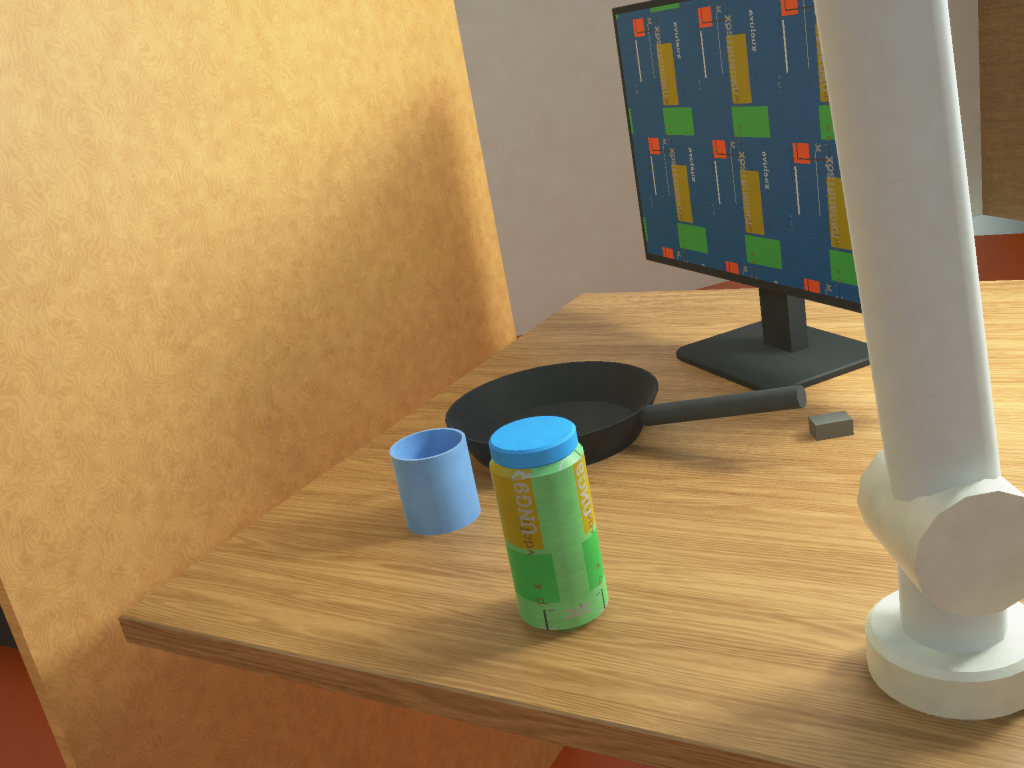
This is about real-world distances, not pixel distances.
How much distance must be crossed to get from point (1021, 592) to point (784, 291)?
63.7 cm

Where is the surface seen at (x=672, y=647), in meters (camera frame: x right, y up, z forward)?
(0.115, -0.189, 0.711)

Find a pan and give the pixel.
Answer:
(596, 405)

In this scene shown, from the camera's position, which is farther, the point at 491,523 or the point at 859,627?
the point at 491,523

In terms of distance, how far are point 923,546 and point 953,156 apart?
8.40 inches

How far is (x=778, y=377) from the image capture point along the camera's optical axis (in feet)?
3.72

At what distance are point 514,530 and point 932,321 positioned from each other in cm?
33.2

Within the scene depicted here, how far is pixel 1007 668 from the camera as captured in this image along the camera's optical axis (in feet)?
1.90

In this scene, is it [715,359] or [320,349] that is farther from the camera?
[320,349]

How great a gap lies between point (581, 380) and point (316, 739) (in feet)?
2.06

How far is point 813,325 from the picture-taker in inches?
51.62

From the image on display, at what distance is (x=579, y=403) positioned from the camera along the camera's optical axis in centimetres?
118.6

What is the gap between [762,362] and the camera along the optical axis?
1188 mm

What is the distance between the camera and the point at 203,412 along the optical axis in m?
1.18

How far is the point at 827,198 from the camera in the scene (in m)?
1.04

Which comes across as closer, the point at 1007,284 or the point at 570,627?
the point at 570,627

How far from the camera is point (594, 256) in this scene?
4.73 m

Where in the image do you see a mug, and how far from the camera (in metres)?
(435,481), 0.922 metres

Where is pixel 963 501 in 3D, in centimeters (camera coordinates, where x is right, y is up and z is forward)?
(25.0, -6.5, 54.7)
